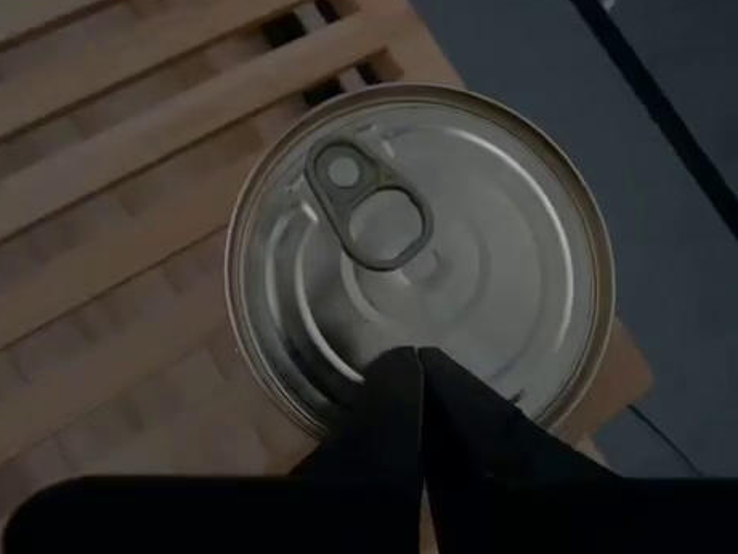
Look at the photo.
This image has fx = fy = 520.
Pixel (201, 21) further away than pixel (55, 325)? yes
Estimate how far from the lens pixel (485, 391) is. about 8.4 cm
Please tell me the depth of pixel (151, 471) as seen from the camera. about 13.8 cm
Camera distance of pixel (220, 382)? about 14.5 cm
closest to cam between pixel (239, 90) and pixel (652, 32)? pixel (239, 90)
Please determine how far apart pixel (239, 90) and pixel (652, 32) are. about 135.1 cm
